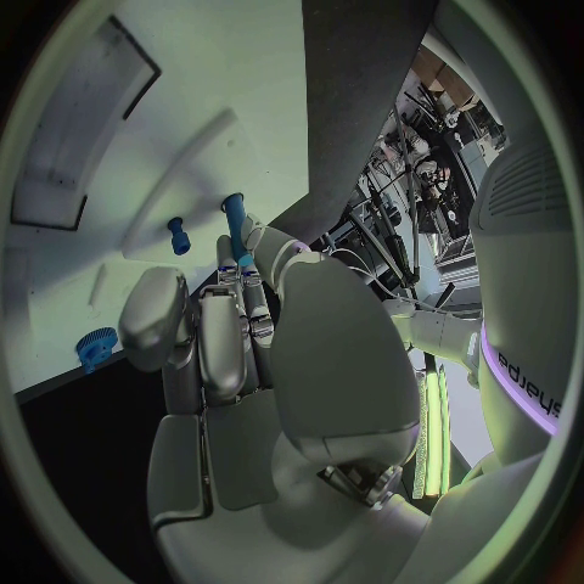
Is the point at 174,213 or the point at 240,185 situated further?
the point at 240,185

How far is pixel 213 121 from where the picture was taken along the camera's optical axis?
66mm

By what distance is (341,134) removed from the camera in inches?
5.81

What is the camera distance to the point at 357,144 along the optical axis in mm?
180

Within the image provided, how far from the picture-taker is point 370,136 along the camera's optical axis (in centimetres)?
17.7

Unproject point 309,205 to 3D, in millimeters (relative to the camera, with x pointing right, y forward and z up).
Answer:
(39, 278, 124)

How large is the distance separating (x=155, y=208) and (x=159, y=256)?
0.051 metres

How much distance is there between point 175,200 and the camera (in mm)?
88

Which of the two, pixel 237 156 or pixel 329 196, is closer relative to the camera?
pixel 237 156

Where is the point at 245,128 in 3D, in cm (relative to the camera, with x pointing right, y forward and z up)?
(-2.7, 8.4, 8.4)

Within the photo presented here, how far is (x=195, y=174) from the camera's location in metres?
0.084

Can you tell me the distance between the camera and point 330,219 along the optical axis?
46.4 cm

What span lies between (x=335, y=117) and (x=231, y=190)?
11.4 cm

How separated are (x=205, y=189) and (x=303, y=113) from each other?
89 mm

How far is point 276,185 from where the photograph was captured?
0.538ft

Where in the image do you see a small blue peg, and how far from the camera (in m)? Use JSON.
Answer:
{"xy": [232, 215], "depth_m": 0.123}

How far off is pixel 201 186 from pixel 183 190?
0.014m
